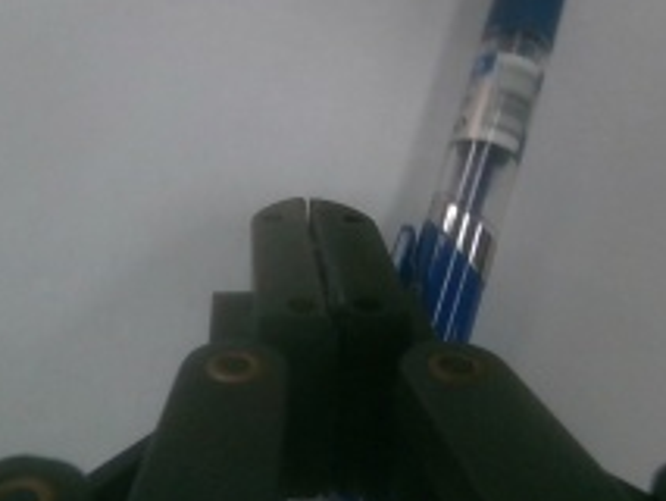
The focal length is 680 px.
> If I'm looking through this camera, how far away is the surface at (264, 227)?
About 91 millimetres
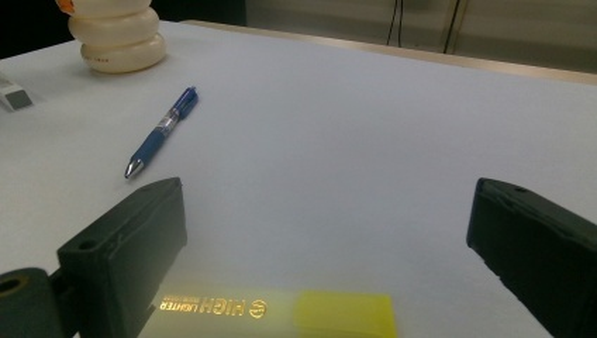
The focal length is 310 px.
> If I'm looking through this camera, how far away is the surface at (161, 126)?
About 262 millimetres
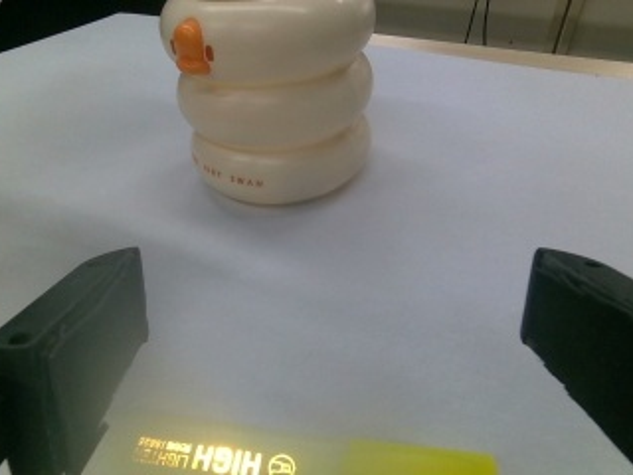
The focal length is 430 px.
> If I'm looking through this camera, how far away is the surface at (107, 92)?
About 369 millimetres
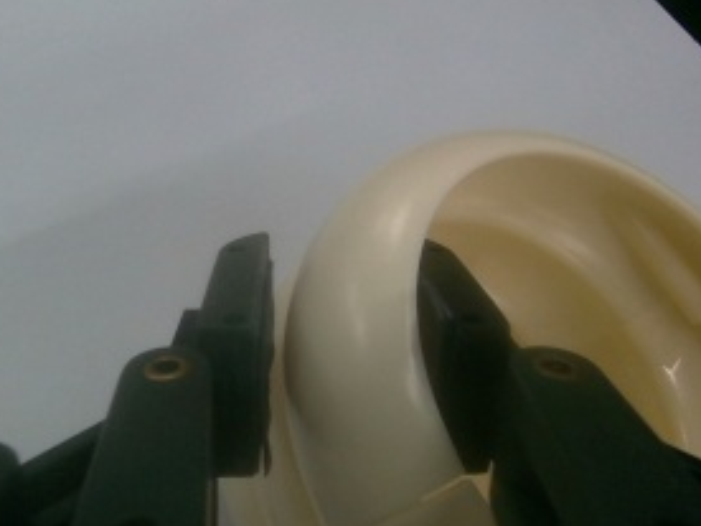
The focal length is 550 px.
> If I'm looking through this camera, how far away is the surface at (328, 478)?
About 74 millimetres
